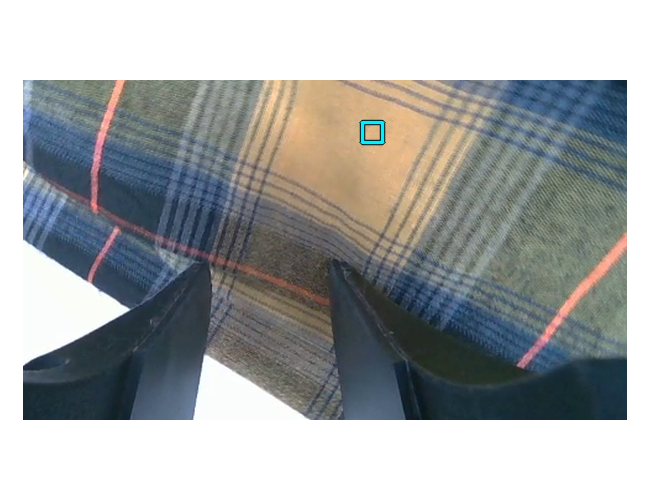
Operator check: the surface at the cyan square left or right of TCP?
Right
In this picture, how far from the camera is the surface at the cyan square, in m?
0.128 meters
